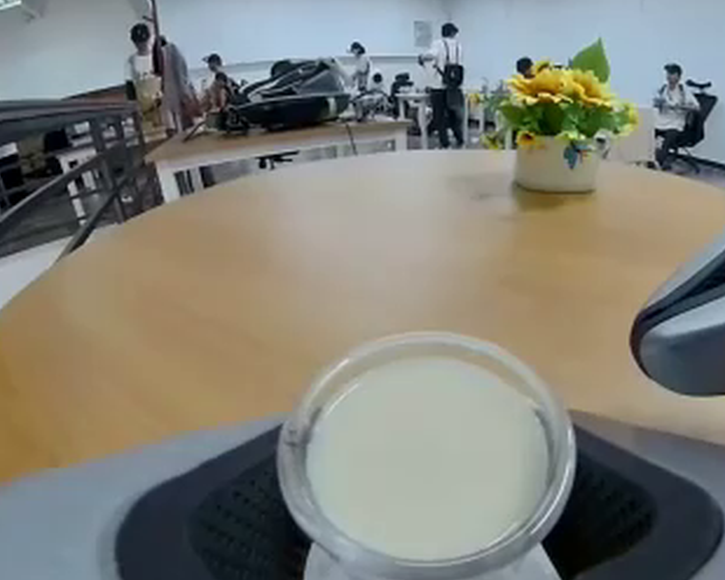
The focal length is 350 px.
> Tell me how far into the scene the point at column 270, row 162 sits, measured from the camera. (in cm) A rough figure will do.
about 307 cm
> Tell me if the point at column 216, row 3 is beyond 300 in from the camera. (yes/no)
no
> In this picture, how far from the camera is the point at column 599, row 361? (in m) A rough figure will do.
about 0.17 m
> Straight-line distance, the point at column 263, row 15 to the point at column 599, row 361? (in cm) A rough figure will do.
about 666 cm
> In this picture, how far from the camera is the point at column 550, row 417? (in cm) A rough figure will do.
about 7 cm
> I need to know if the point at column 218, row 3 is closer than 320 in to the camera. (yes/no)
yes
